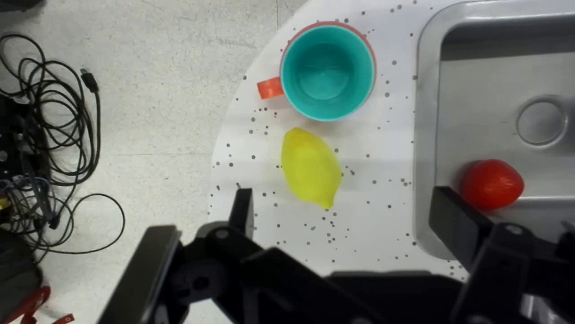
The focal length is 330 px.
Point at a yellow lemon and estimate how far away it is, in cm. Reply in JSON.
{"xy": [310, 168], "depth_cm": 22.1}
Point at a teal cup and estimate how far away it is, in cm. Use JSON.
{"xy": [325, 74], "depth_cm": 23.6}
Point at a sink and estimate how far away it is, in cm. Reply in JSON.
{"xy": [426, 135], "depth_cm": 23.9}
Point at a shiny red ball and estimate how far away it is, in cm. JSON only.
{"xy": [492, 184], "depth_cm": 27.2}
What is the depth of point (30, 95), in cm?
84.6
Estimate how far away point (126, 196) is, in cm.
90.0
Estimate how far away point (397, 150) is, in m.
0.246
